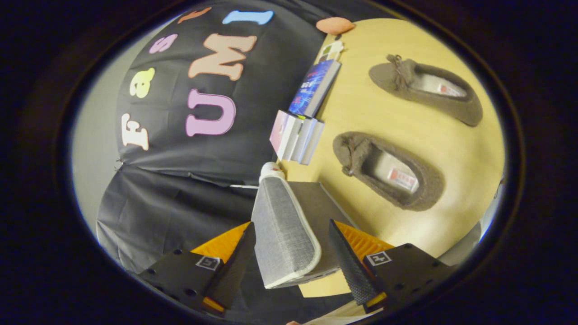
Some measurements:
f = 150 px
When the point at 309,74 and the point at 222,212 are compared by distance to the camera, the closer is the point at 309,74.
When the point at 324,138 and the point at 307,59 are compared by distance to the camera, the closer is the point at 324,138.
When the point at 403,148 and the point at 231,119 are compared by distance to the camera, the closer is the point at 403,148.
